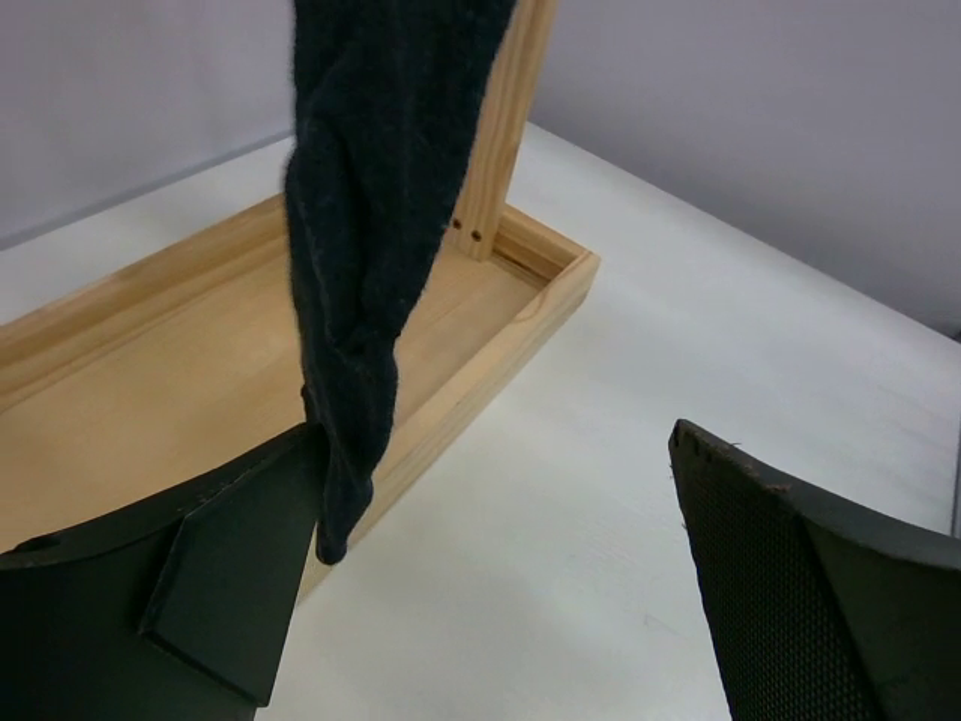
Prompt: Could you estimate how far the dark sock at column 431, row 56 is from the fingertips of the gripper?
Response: Distance is 0.093 metres.

